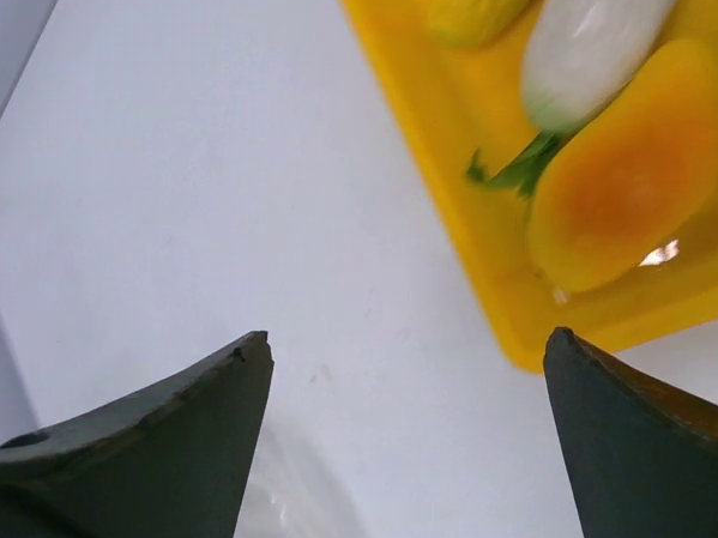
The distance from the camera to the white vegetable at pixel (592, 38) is 9 inches.
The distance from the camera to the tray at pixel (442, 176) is 10 inches.
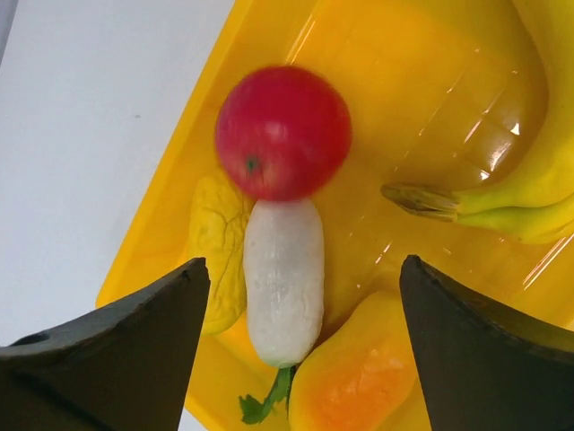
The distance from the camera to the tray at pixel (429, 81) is 9 inches.
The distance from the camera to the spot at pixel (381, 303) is 9 inches.
